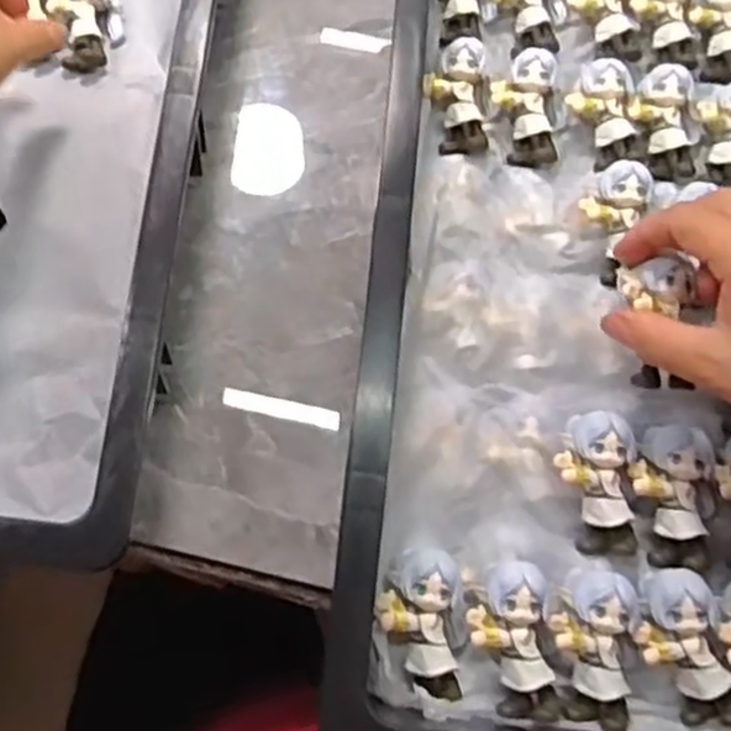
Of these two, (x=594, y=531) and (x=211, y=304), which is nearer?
(x=594, y=531)

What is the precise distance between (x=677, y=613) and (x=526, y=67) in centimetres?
27.3

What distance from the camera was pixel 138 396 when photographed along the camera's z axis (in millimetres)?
355

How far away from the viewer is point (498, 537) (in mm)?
412

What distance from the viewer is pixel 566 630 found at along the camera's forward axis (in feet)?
1.25

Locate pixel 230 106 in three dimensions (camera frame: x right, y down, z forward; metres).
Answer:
(-0.079, -0.151, 0.487)

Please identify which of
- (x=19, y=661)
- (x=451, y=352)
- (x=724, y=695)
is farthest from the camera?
(x=19, y=661)

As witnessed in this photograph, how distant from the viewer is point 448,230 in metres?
0.45

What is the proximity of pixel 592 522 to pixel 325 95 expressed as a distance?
10.87 inches

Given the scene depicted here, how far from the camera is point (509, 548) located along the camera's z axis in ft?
1.35

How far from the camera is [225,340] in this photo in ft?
1.49

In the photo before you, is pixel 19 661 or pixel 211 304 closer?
pixel 211 304

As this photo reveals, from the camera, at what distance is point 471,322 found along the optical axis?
0.44 m

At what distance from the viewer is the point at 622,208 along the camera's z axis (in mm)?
439

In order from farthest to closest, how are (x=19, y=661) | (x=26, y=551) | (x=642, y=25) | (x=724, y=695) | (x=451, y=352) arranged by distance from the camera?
(x=19, y=661)
(x=642, y=25)
(x=451, y=352)
(x=724, y=695)
(x=26, y=551)

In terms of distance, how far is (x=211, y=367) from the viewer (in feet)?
1.47

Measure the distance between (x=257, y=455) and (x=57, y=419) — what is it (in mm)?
101

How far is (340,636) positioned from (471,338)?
0.533 ft

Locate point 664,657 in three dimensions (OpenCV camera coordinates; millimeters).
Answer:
(121, 117, 382)

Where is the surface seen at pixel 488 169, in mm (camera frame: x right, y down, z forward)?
(66, -106, 466)

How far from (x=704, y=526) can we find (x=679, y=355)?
0.290ft

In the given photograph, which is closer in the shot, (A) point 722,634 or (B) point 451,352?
(A) point 722,634

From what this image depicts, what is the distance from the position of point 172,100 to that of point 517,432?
0.744 feet
